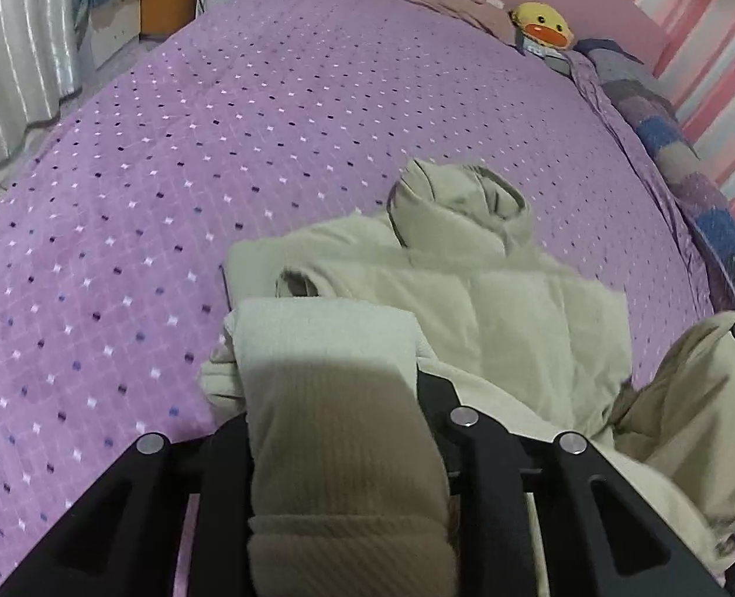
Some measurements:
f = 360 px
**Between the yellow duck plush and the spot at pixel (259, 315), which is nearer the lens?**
I'd say the spot at pixel (259, 315).

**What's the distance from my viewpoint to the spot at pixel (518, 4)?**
About 113.9 cm.

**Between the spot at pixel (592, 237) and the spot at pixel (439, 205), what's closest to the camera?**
The spot at pixel (439, 205) is nearer.

